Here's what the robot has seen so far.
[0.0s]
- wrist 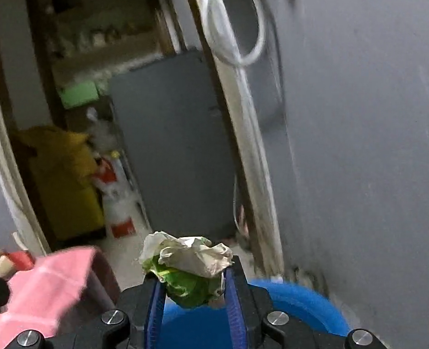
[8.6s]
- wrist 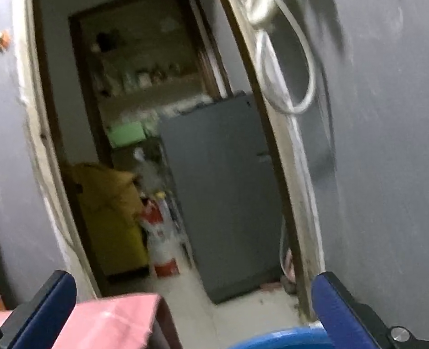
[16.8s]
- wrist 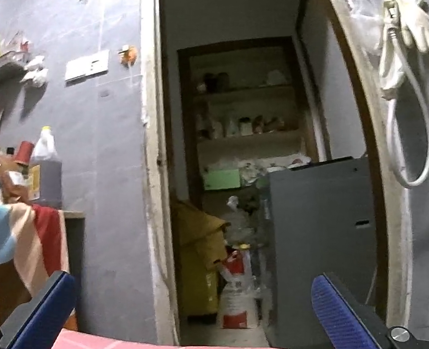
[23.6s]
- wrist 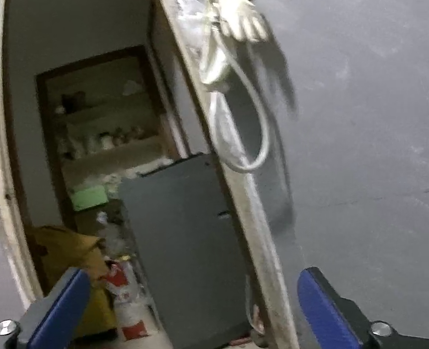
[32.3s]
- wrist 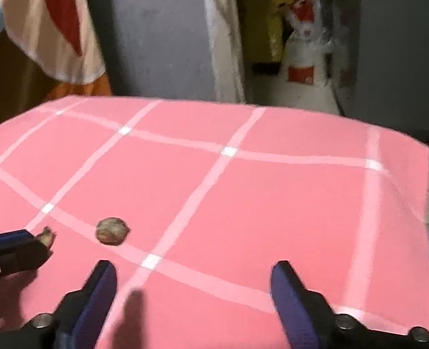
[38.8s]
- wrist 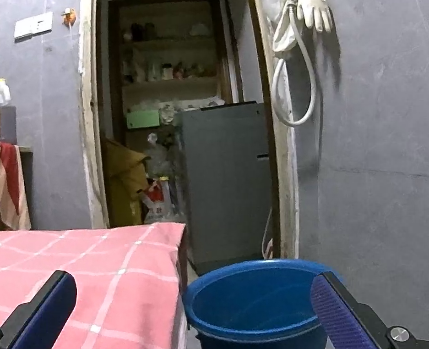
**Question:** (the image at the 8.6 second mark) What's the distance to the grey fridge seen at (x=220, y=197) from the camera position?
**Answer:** 114.9 cm.

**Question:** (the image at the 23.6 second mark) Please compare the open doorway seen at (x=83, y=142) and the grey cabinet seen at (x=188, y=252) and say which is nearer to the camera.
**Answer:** The grey cabinet.

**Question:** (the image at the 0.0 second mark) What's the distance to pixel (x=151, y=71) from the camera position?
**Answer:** 104.1 cm.

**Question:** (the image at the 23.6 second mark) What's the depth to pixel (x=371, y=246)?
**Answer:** 53.9 cm.

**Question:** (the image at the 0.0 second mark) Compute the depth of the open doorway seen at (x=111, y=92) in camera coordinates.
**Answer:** 99.8 cm.

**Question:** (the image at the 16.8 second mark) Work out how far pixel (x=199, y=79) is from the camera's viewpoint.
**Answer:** 220.4 cm.

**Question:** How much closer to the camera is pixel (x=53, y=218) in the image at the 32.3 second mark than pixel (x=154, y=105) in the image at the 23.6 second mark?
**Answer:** 191.8 cm.

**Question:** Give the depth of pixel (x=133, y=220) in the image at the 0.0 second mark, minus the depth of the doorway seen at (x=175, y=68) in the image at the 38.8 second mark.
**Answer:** -54.8 cm.

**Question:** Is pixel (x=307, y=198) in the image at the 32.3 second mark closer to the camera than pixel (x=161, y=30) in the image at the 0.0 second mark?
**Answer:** Yes.

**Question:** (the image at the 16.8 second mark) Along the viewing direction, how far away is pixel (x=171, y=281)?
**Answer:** 77.4 cm.

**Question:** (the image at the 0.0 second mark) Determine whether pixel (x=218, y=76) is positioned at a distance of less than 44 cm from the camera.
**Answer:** No.

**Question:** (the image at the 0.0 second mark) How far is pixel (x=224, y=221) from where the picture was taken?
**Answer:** 125.5 cm.

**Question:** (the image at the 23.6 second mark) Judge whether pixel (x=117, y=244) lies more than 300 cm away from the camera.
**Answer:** No.

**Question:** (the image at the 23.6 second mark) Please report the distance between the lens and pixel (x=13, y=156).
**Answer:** 75.4 cm.

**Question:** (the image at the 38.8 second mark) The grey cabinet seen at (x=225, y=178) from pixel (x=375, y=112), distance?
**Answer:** 82.7 cm.

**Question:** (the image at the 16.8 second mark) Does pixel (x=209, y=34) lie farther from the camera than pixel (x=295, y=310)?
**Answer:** Yes.

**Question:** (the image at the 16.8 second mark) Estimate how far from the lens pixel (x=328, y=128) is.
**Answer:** 176.8 cm.

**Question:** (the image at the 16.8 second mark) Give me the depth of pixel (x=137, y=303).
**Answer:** 72.9 cm.

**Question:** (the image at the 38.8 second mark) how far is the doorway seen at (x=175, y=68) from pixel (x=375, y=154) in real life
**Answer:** 188.0 cm.

